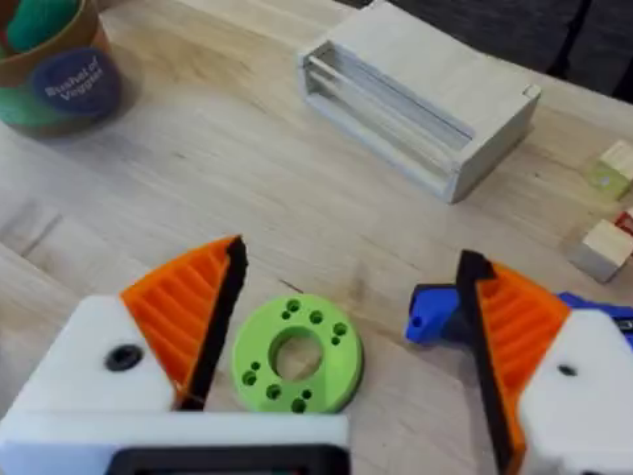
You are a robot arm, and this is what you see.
lens-to-point (42,63) distance (centimetres) = 40
point (592,111) observed depth (centimetres) = 44
point (483,42) depth from viewpoint (centimetres) = 178
point (611,144) depth from viewpoint (centimetres) = 42
point (340,301) distance from viewpoint (centimetres) = 37
estimated depth of point (269,176) (centimetres) = 43
